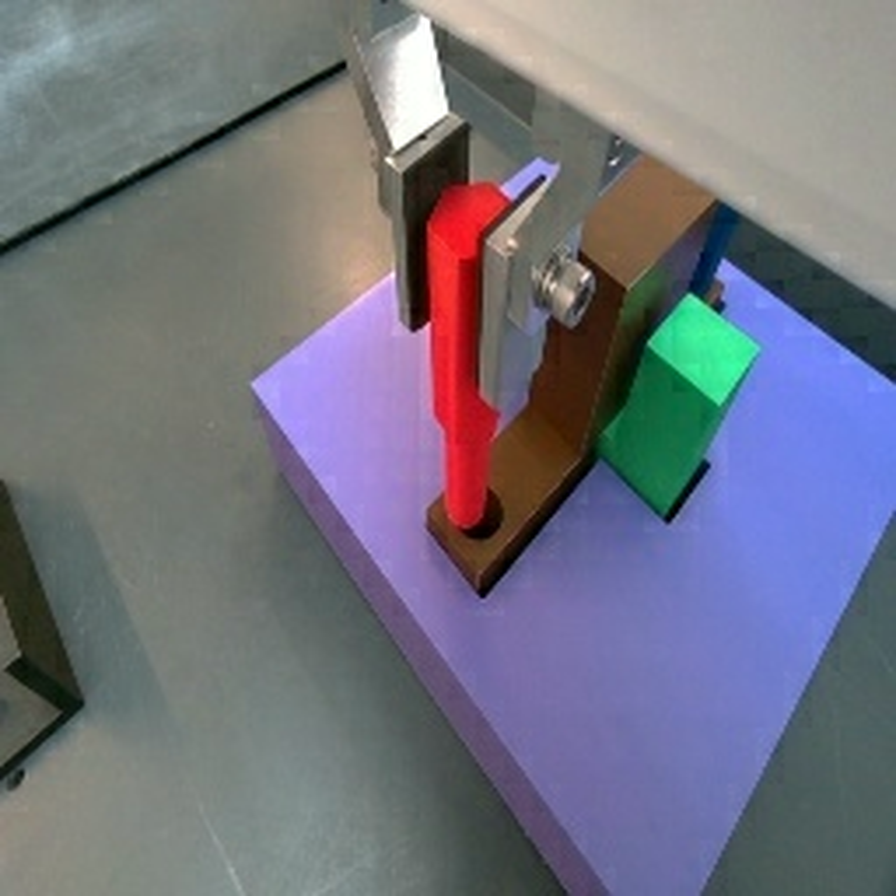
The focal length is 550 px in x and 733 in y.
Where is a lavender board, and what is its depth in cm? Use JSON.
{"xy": [628, 687], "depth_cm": 19.6}
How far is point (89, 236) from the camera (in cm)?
38.4
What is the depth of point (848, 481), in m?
0.236
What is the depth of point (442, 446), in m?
0.242
